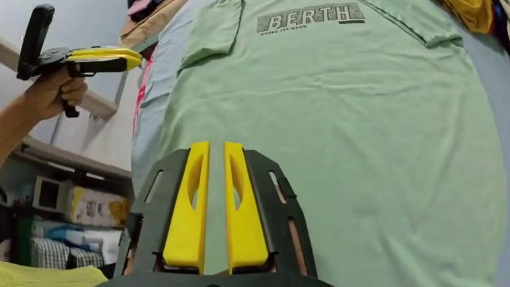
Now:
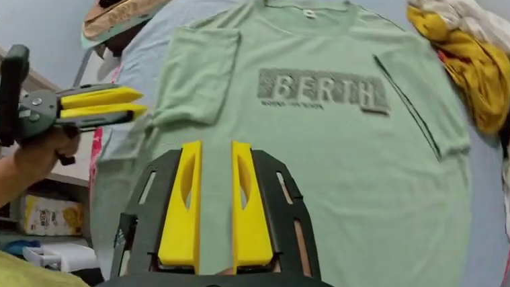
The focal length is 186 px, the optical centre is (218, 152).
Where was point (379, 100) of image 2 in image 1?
[355, 14]
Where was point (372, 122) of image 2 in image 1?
[351, 28]
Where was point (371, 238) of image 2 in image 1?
[373, 106]
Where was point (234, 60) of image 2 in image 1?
[240, 16]
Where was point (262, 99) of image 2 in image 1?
[261, 32]
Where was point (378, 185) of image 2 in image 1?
[367, 65]
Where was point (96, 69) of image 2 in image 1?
[135, 79]
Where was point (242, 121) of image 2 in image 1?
[247, 48]
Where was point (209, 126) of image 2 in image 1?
[225, 55]
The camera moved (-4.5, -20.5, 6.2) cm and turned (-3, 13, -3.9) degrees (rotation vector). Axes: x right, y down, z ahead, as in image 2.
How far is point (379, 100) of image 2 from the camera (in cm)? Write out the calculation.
Same point in image 1: (355, 14)
Lens distortion: too large to triangulate
Depth by eye ≈ 26.4 cm
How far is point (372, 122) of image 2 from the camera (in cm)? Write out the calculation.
Same point in image 1: (351, 28)
Lens distortion: too large to triangulate
Depth by eye ≈ 26.0 cm
